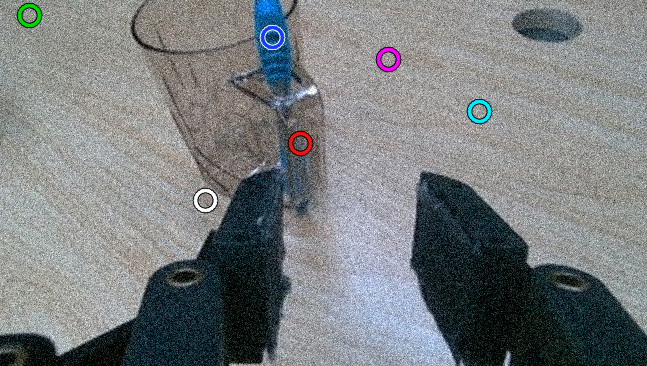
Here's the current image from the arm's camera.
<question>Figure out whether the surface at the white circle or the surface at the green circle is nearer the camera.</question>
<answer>the surface at the white circle</answer>
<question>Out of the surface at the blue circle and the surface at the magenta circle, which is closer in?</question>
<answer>the surface at the blue circle</answer>
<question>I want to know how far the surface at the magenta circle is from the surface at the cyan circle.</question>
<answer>8.5 centimetres</answer>
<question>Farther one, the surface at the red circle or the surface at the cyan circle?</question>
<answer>the surface at the cyan circle</answer>
